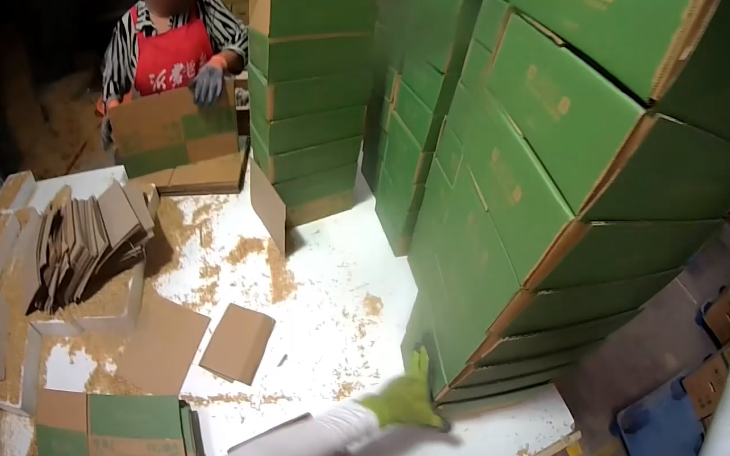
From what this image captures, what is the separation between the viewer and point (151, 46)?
0.939m

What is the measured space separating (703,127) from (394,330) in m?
0.759

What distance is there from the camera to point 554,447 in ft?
1.947

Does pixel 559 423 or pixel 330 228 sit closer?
pixel 559 423

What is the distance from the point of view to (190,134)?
1.020 meters

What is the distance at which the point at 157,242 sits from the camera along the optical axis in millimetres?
889

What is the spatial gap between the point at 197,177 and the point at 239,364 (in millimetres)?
642

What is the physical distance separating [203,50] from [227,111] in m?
0.289

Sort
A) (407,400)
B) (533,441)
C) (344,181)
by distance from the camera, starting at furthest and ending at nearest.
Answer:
(344,181) → (533,441) → (407,400)

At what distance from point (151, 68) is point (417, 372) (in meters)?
1.231

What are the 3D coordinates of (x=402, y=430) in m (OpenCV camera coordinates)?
(0.063, 0.419, 0.629)

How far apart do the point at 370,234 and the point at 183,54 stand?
36.01 inches

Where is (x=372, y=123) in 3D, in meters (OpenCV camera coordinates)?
(0.018, -0.308, 1.001)

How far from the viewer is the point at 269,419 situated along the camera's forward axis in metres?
0.630

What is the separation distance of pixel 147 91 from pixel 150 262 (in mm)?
597

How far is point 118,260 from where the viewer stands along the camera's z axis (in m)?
0.706

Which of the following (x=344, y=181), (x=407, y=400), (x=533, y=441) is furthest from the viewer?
(x=344, y=181)

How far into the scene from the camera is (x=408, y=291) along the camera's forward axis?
0.896 metres

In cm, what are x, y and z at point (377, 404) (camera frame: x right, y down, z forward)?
(1.0, 24.3, 43.7)

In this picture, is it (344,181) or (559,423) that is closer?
(559,423)

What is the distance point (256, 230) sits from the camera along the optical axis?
3.244 feet

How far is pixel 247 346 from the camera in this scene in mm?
734
